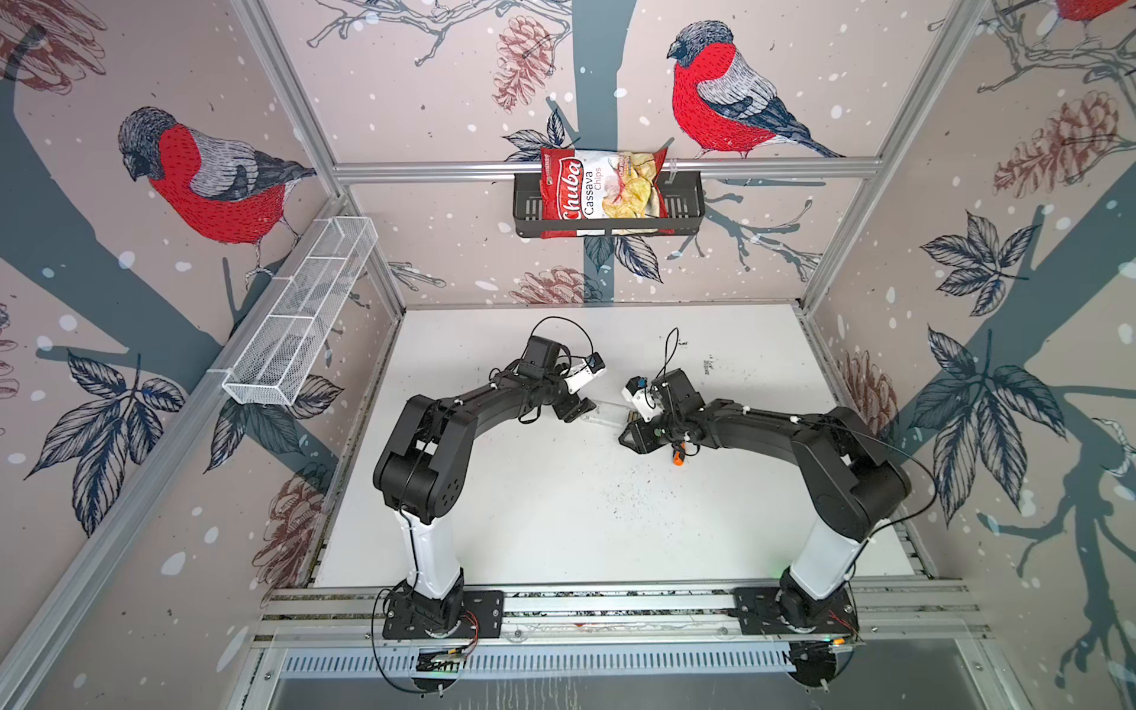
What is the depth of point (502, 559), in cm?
81.3
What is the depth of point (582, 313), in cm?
127.3
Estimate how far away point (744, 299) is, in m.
1.277
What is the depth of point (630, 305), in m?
1.280
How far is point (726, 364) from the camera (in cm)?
110.1
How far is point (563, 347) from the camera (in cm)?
81.9
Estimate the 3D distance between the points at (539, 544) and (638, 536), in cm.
19.1
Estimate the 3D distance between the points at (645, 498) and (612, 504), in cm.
7.0
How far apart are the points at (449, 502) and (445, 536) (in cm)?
10.8
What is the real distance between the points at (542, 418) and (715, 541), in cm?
41.4
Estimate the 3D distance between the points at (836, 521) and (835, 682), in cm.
40.5
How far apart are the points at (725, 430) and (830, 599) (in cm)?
30.1
